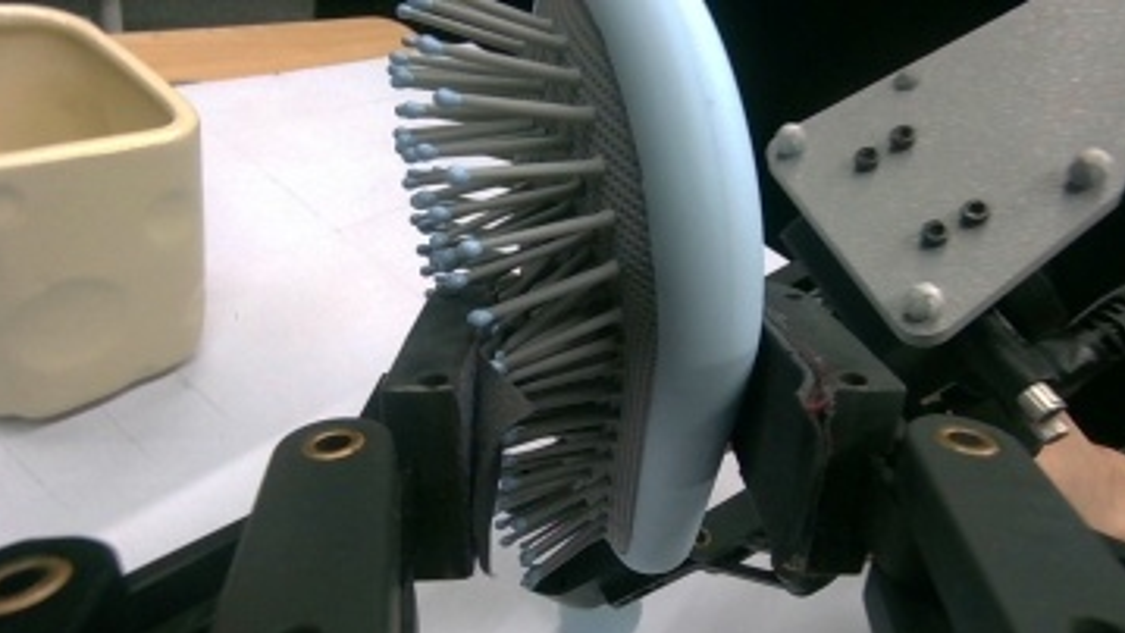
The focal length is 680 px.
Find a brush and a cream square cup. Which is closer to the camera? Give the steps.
Brush: pixel (571, 142), depth ~ 9.7 cm
Cream square cup: pixel (61, 277), depth ~ 20.1 cm
Comparison: 9.7 < 20.1
Answer: brush
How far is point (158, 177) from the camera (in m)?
0.207
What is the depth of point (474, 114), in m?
0.099
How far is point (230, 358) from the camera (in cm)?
28.8
